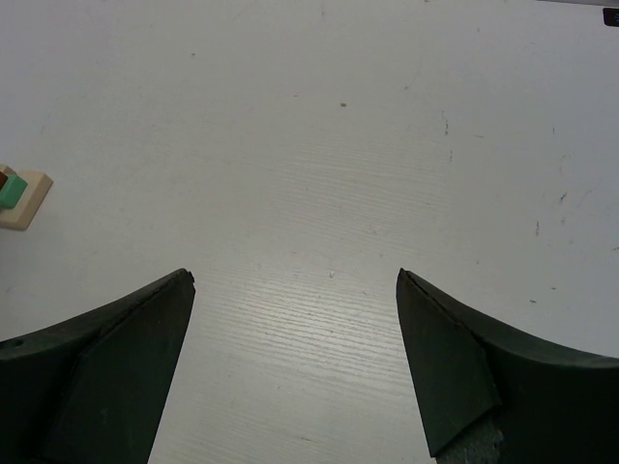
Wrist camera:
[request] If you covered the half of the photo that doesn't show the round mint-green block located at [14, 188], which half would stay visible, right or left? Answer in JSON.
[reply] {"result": "left"}
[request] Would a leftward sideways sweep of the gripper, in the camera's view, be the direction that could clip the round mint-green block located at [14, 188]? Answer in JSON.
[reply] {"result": "yes"}
